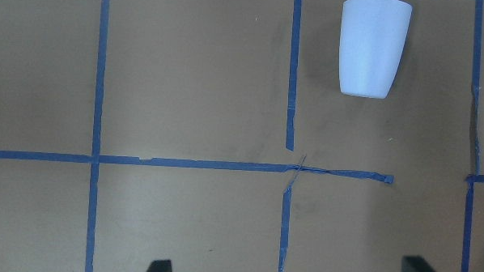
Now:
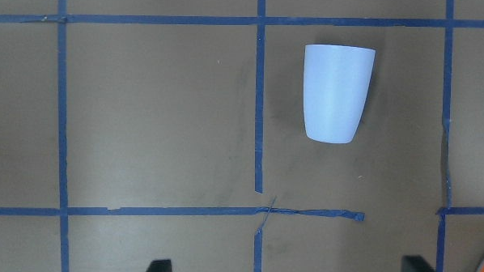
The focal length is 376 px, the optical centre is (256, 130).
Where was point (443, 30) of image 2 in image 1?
[474, 1]
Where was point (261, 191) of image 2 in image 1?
[291, 149]
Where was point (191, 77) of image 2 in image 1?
[229, 33]
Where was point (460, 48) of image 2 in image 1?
out of view
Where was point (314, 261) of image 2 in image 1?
[342, 223]
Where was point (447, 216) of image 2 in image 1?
[475, 184]
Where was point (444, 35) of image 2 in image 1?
[475, 5]
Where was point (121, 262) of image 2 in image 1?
[149, 214]
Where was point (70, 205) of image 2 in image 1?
[102, 153]
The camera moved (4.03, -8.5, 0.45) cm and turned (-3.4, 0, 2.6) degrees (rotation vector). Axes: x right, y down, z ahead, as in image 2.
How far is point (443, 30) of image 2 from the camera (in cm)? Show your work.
In image 1: (474, 1)
Lens distortion: small
Corrected for the turn = (474, 1) rotated by (3.4, 0, -2.6) degrees = (472, -35)
Parallax in y = -35 - 30 = -65 px
Pixels from centre = -35 - 130 = -165 px
Depth = (focal length * move down - pixels from centre * move ahead) / parallax = (376 * (-8.5) - (-165) * 0.45) / (-65) = (-3196 - (-74.25)) / (-65) = -3121.75 / (-65) = 48.0 cm
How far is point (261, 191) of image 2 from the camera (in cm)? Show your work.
In image 1: (291, 149)
Lens distortion: small
Corrected for the turn = (291, 149) rotated by (3.4, 0, -2.6) degrees = (291, 125)
Parallax in y = 125 - 191 = -66 px
Pixels from centre = 125 - 130 = -5 px
Depth = (focal length * move down - pixels from centre * move ahead) / parallax = (376 * (-8.5) - (-5) * 0.45) / (-66) = (-3196 - (-2.25)) / (-66) = -3193.75 / (-66) = 48.4 cm
